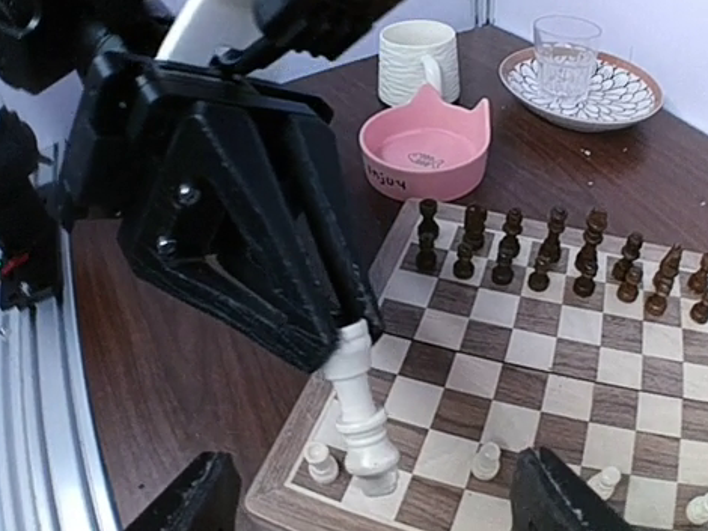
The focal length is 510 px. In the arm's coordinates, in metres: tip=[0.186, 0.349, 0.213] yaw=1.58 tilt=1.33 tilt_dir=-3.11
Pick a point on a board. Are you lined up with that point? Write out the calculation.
Board: pixel (595, 379)
Where the gripper would land if it went straight down: below the picture
Error right in the picture ≈ 0.124 m
Error up in the picture ≈ 0.121 m
Picture right, in the arm's axes = (cos(yaw), sin(yaw)) = (cos(1.58), sin(1.58)) = (-0.009, 1.000)
Picture up, in the arm's axes = (-sin(yaw), cos(yaw)) = (-1.000, -0.009)
Move = error right * picture right + error up * picture up = 0.124 * (-0.009, 1.000) + 0.121 * (-1.000, -0.009) = (-0.122, 0.123) m
New position = tip + move = (0.186, 0.349) + (-0.122, 0.123) = (0.064, 0.472) m
Length of the move = sqrt((-0.122)^2 + 0.123^2) = 0.173 m
Lined up (within 0.02 m)? 0.173 >= 0.02, so no
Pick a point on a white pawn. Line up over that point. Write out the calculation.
White pawn: pixel (702, 507)
Where the gripper would land if it went straight down: below the picture
Error right in the picture ≈ 0.162 m
Error up in the picture ≈ 0.020 m
Picture right, in the arm's axes = (cos(yaw), sin(yaw)) = (cos(1.58), sin(1.58)) = (-0.009, 1.000)
Picture up, in the arm's axes = (-sin(yaw), cos(yaw)) = (-1.000, -0.009)
Move = error right * picture right + error up * picture up = 0.162 * (-0.009, 1.000) + 0.020 * (-1.000, -0.009) = (-0.021, 0.162) m
New position = tip + move = (0.186, 0.349) + (-0.021, 0.162) = (0.165, 0.511) m
Length of the move = sqrt((-0.021)^2 + 0.162^2) = 0.163 m
Lined up before the move (within 0.02 m)? 0.163 >= 0.02, so no
